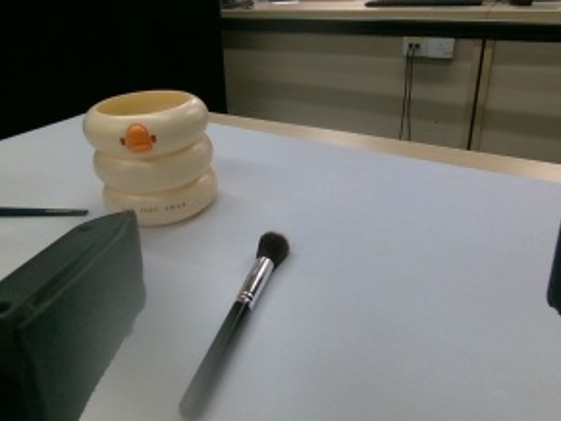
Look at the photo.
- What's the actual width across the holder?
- About 9.8cm
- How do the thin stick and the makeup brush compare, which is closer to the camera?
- The makeup brush
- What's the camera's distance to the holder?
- About 33.4cm
